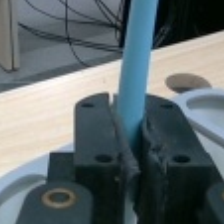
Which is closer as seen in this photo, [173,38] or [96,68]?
[96,68]

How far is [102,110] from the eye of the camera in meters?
0.106

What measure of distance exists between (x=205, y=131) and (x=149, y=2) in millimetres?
122

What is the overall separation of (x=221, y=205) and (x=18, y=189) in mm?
111

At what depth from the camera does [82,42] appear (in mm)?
1957

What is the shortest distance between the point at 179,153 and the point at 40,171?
0.312 feet

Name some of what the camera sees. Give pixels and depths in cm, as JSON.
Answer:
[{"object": "blue toothbrush", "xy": [141, 10], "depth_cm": 8.9}]

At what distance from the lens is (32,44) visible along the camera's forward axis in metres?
1.923

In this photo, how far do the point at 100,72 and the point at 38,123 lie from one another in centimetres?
12.1

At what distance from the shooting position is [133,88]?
9.4 cm

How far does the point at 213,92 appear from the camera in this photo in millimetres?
226

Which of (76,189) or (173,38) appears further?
(173,38)

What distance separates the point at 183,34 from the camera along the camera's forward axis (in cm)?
147.2

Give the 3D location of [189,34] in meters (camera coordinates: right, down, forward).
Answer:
(0.263, -0.266, 1.482)

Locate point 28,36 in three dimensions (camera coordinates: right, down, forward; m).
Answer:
(-0.391, -0.353, 1.980)

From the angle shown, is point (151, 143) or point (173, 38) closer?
point (151, 143)

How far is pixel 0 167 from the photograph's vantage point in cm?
33.4

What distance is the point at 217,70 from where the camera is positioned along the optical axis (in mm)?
494
